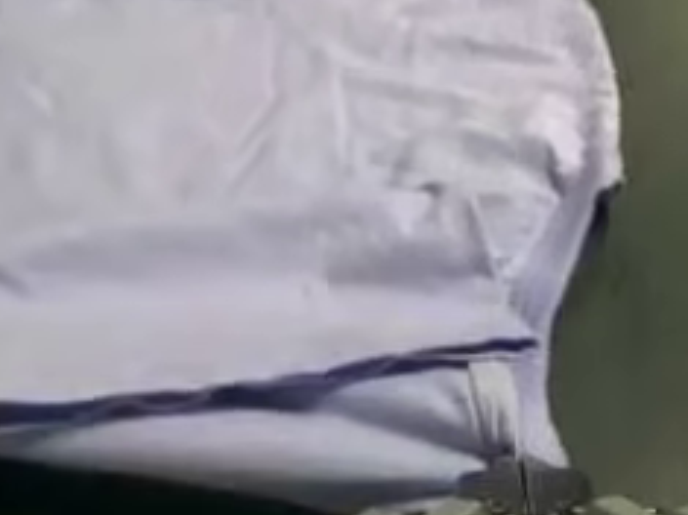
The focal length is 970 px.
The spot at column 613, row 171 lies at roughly 34.6 cm from the camera.
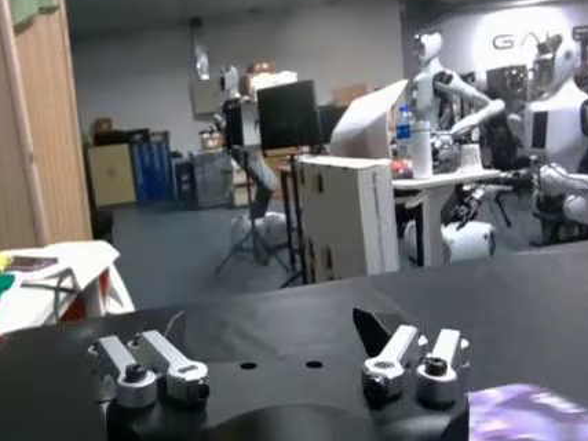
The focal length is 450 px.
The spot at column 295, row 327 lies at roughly 54.6 cm from the camera.
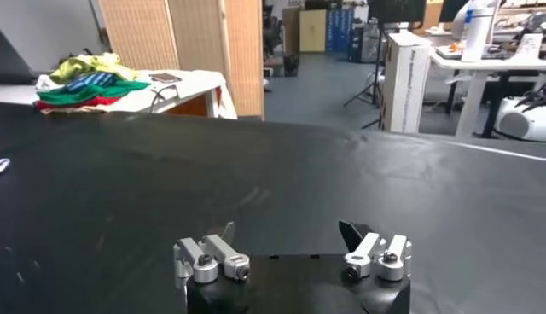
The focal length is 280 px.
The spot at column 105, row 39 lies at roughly 376.1 cm from the camera.
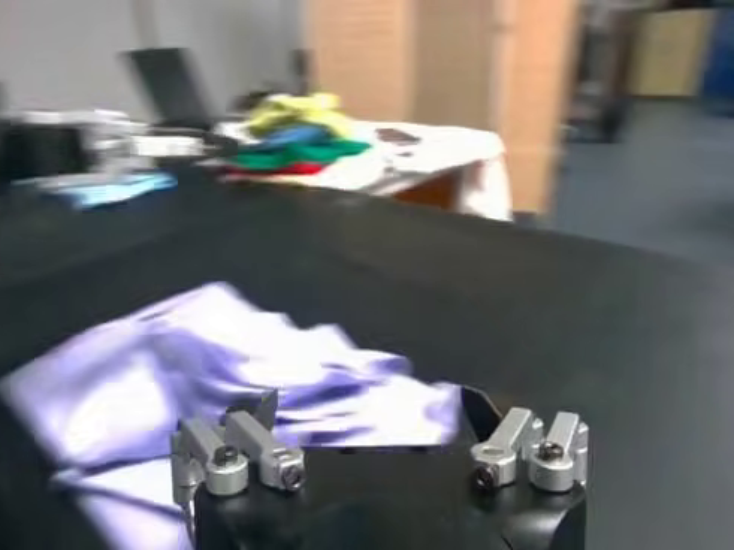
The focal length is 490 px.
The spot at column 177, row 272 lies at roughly 58.4 cm from the camera.
